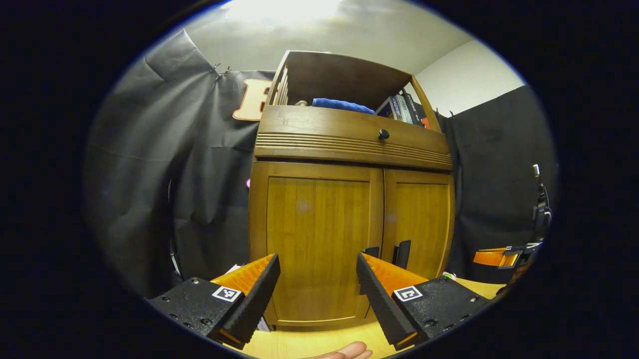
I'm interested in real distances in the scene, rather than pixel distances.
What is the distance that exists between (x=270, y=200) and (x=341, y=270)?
0.214 metres

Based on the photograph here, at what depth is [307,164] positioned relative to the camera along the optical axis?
11.73 inches

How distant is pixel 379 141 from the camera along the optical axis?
0.332 metres

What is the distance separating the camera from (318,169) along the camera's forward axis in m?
0.300

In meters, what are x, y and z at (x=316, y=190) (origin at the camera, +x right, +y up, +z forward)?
(-0.005, -0.017, 0.294)

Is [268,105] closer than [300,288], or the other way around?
[300,288]

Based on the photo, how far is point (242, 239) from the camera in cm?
60.2

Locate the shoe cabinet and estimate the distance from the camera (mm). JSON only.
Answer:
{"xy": [349, 219], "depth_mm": 296}

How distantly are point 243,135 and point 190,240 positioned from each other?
1.861 feet

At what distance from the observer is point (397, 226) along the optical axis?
30.8 centimetres

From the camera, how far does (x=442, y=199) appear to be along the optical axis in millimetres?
343

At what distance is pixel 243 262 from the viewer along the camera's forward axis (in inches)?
23.00

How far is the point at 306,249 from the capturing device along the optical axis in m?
0.274

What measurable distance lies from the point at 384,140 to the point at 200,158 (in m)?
0.683

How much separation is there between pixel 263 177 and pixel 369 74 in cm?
66.2

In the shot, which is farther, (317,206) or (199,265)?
(199,265)

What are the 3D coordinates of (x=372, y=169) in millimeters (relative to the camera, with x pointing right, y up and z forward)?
(112, 30, 319)

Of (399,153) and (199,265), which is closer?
(399,153)
